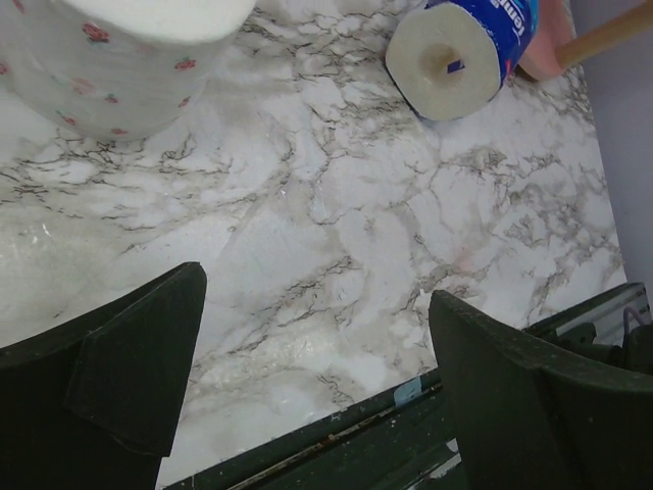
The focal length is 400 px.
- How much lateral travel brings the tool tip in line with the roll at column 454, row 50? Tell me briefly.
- Should be 0.113 metres right.
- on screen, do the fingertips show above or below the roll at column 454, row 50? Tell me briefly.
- In the camera image, the fingertips are below the roll at column 454, row 50.
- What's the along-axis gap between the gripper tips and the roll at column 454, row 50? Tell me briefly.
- Something like 0.265 metres.
